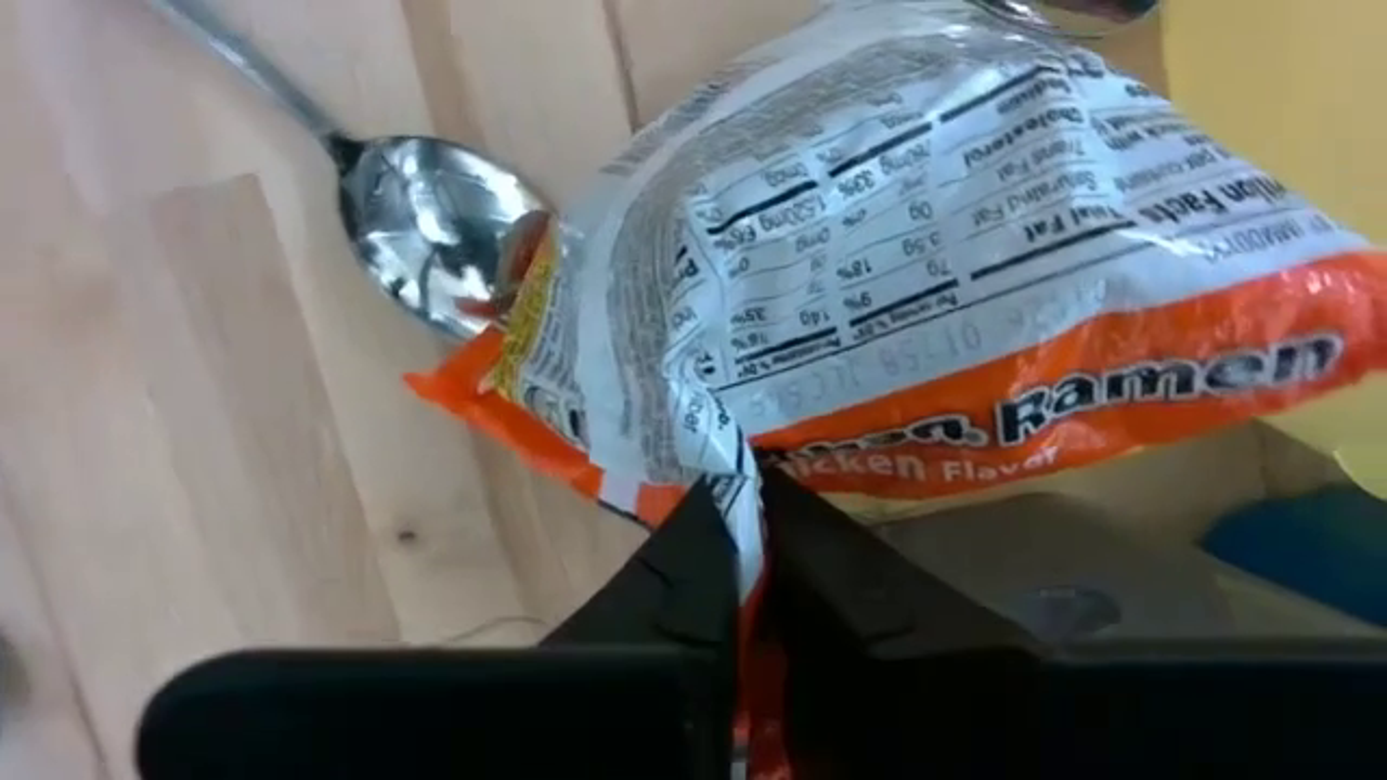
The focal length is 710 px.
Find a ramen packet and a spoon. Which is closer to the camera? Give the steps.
Ramen packet: at (922, 280), depth: about 9.3 cm
Spoon: at (441, 209), depth: about 15.6 cm
Comparison: 9.3 < 15.6
Answer: ramen packet
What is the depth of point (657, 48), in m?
0.15
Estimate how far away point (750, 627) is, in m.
0.08
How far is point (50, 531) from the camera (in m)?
0.18
